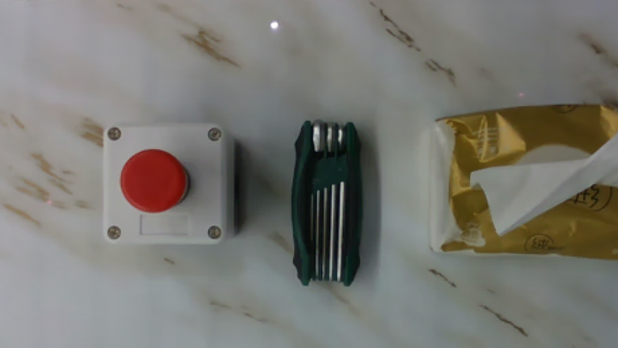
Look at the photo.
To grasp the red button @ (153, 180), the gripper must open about 3 cm.
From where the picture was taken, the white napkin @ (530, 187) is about 35 cm away.
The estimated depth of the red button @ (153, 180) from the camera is 32 cm.
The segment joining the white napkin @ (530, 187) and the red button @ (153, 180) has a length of 21 cm.
